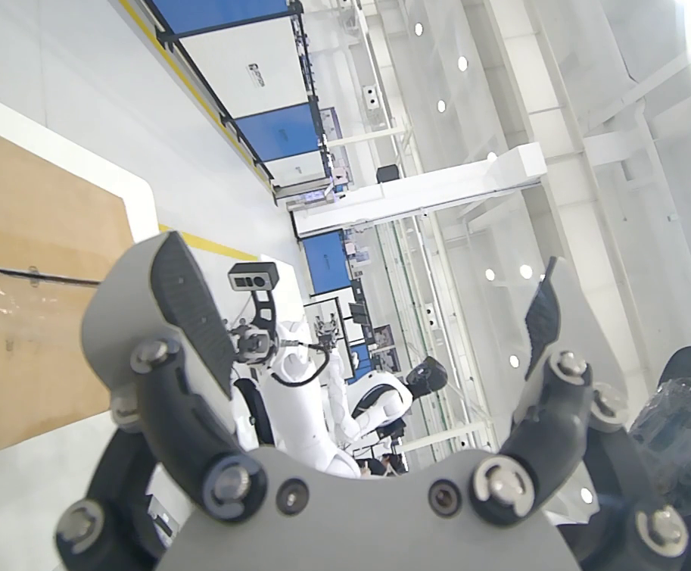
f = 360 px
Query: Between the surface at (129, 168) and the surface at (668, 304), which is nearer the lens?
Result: surface at (129, 168)
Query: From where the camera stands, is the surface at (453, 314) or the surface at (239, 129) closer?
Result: surface at (239, 129)
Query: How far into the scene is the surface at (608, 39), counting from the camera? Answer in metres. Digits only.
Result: 4.35
